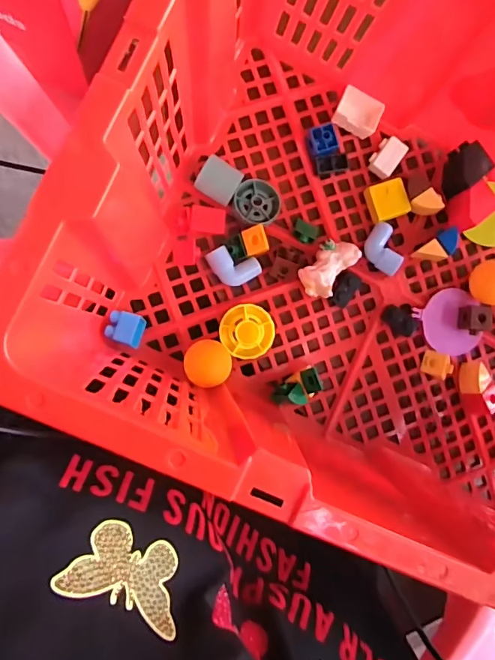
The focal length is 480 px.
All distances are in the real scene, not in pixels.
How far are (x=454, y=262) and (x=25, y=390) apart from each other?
0.36m

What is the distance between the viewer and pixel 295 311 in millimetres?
400

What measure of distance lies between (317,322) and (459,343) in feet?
0.44

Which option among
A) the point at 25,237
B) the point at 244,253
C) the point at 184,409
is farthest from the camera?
the point at 244,253

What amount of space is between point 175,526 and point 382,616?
0.542 feet

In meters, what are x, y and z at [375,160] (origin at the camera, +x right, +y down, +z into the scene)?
(0.109, -0.144, 0.405)

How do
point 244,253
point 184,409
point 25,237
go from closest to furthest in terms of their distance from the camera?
point 25,237 → point 184,409 → point 244,253

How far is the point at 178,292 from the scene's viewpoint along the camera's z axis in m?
0.39

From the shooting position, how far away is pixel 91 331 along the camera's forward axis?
1.171 ft

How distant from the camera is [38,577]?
19.4cm

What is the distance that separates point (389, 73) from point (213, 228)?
18.8cm

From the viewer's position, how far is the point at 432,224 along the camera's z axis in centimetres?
41.9

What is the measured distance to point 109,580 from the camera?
0.21 meters

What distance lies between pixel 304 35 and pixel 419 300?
0.24 metres

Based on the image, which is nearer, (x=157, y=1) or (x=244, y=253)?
(x=157, y=1)

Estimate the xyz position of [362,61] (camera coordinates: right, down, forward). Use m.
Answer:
(0.092, -0.215, 0.380)

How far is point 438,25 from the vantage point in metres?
0.32

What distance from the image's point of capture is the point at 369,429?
415 mm

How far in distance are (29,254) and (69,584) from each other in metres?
0.15

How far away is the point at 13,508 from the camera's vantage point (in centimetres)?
21.4

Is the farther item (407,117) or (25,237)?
(407,117)

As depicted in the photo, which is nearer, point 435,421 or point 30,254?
point 30,254

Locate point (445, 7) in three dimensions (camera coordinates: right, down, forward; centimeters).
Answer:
(12.9, -21.0, 30.9)
